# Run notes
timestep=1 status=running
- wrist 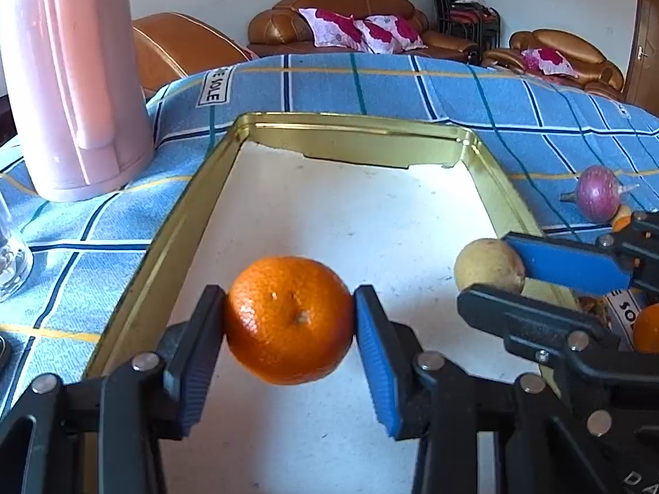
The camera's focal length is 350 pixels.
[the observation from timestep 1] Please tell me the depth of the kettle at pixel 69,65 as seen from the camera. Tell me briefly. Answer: The camera is 17.7 cm from the kettle at pixel 69,65.
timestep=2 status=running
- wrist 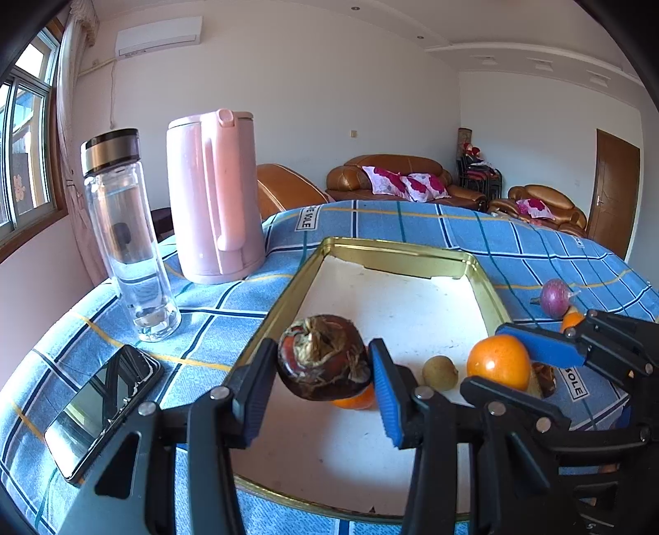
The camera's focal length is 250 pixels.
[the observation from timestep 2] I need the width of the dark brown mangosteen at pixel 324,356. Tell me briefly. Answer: Close to 3.9 cm.
